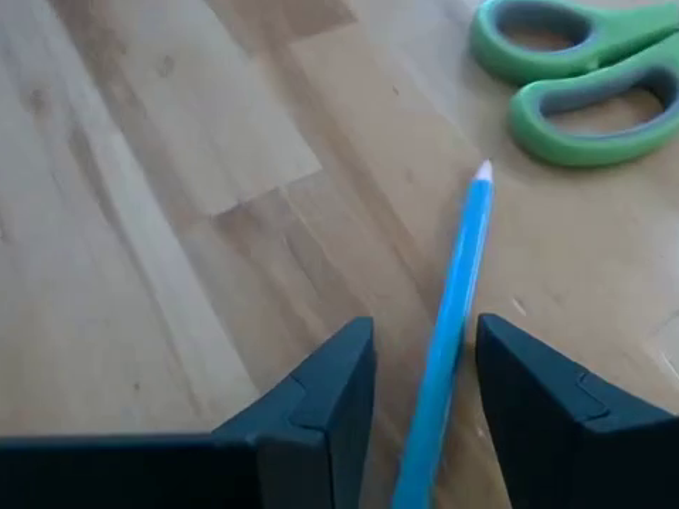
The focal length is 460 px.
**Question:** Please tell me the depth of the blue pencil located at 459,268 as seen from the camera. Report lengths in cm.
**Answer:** The blue pencil located at 459,268 sits about 11 centimeters away.

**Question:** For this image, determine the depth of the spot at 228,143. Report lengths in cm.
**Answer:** I'd estimate 13 centimeters.

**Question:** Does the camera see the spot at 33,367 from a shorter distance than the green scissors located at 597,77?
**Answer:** Yes

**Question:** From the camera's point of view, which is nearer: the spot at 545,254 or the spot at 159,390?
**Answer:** Closer: the spot at 159,390

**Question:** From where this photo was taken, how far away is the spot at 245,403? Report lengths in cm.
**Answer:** I'd estimate 10 centimeters.

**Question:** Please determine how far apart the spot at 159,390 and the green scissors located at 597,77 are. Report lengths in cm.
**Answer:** It comes to 15 centimeters.

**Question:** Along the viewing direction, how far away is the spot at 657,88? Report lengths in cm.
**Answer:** I'd estimate 14 centimeters.

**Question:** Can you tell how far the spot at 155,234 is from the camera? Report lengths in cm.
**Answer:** Around 11 centimeters.

